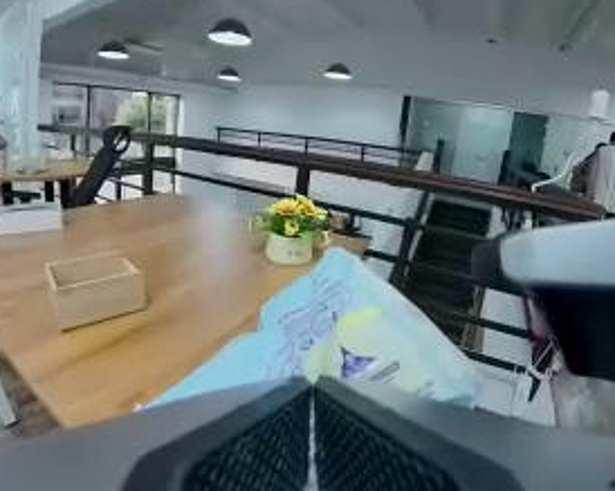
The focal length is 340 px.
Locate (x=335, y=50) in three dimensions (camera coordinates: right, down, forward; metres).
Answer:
(0.573, -3.979, 6.211)

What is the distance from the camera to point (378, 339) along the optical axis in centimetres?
12.9

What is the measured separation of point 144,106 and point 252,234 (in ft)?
23.373

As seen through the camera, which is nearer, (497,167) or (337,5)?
(337,5)

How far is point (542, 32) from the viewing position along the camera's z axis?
15.419ft

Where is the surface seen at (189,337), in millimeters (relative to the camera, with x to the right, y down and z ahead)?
(-198, 157, 550)

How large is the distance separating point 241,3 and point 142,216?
19.181ft

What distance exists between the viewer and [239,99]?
7194 millimetres

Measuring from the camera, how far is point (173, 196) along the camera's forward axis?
4.788 ft

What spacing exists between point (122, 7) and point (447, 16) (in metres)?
5.845

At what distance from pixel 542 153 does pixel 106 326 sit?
750.5 cm

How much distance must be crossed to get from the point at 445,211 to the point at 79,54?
24.290ft

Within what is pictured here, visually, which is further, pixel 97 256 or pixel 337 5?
pixel 337 5

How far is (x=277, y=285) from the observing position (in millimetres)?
770

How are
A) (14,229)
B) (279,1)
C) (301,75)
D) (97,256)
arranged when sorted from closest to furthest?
(97,256), (14,229), (279,1), (301,75)

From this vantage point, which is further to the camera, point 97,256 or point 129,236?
point 129,236

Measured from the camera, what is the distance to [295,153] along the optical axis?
1.570 m

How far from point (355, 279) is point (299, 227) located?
69.6cm

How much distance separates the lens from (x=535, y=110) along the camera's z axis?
533.1 centimetres

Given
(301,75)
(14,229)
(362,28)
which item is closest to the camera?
(14,229)

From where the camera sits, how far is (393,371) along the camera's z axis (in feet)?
0.403

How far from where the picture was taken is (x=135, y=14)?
16.226 ft

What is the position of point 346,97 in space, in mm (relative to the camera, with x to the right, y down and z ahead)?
(811, -3045, 6513)
